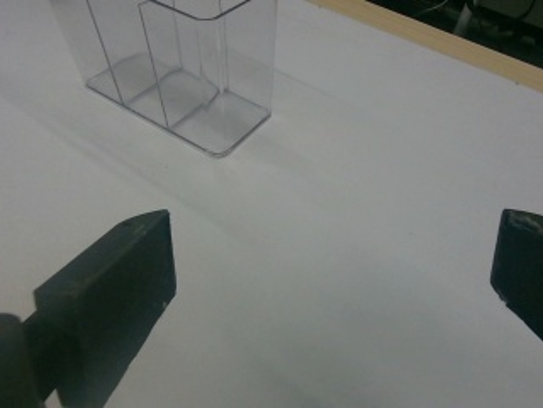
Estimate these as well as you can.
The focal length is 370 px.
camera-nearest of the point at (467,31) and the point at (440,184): point at (440,184)
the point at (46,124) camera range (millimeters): 245
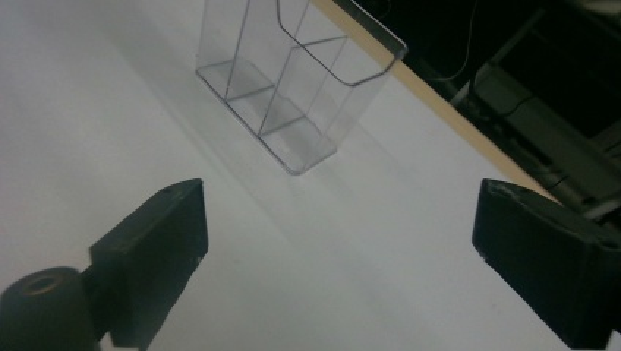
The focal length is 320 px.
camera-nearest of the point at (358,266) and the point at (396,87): point at (358,266)
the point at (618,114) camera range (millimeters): 1199
